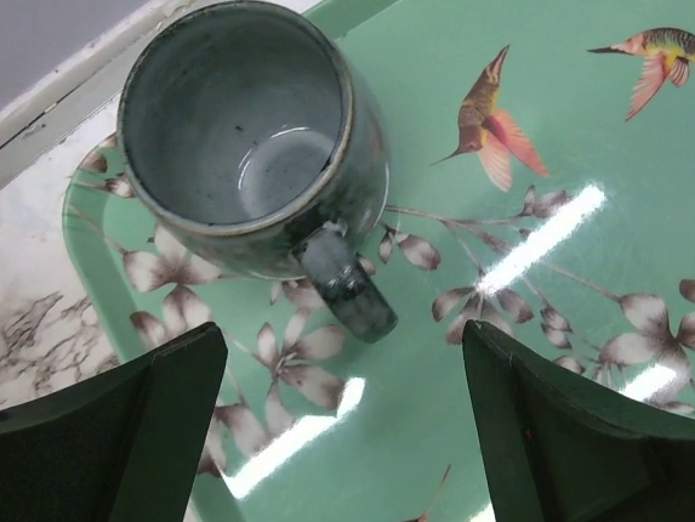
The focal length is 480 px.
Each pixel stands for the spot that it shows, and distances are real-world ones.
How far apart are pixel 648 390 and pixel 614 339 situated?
26 millimetres

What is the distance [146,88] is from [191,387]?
103mm

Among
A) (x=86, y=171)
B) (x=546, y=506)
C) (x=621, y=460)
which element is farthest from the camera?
(x=86, y=171)

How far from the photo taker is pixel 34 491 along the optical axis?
0.212ft

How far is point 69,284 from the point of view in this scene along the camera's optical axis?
258 millimetres

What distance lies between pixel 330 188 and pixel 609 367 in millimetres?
152

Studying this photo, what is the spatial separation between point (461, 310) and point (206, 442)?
13.9 centimetres

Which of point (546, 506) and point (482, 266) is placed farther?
point (482, 266)

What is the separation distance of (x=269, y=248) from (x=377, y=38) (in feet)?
0.47

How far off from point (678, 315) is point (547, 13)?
0.514 feet

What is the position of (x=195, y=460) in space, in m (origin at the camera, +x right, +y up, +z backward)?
(-0.040, -0.053, -0.125)

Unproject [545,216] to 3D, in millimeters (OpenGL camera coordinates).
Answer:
(93, 21, -219)

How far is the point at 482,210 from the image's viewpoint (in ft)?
0.74

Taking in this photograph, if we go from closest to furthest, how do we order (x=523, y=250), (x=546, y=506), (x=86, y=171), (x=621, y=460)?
1. (x=621, y=460)
2. (x=546, y=506)
3. (x=523, y=250)
4. (x=86, y=171)

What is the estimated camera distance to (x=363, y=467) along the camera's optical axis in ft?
0.71

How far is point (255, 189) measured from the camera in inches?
9.56

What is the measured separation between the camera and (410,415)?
218 millimetres

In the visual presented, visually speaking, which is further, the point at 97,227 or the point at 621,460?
the point at 97,227

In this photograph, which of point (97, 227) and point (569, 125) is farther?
point (97, 227)

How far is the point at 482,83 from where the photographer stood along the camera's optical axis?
233 mm

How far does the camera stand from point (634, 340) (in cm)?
20.7

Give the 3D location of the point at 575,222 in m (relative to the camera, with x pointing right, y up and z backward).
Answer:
(0.106, 0.018, -0.217)

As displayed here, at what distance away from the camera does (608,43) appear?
0.741 ft
